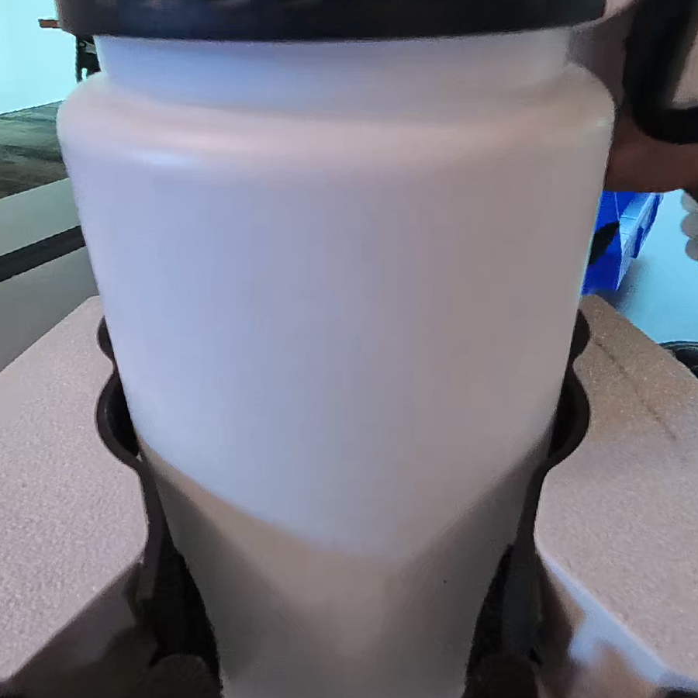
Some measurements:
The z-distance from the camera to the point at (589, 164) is 67 mm.
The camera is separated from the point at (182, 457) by 82 mm.
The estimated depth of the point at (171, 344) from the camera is 72 mm.
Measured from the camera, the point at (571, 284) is 77 mm away.
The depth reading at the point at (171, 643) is 79 mm.
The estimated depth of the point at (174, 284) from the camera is 66 mm.
